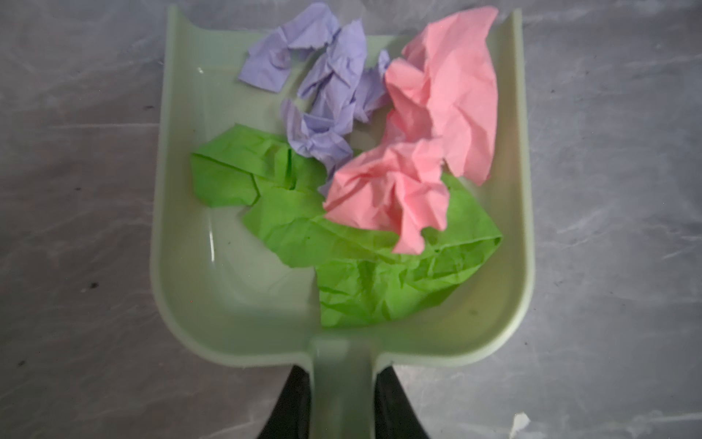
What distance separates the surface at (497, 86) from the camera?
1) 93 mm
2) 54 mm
1
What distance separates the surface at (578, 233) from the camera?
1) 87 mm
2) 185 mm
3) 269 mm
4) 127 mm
4
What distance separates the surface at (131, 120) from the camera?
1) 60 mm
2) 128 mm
2
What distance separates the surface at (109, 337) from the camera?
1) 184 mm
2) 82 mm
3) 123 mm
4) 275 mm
3
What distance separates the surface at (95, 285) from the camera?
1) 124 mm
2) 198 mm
1
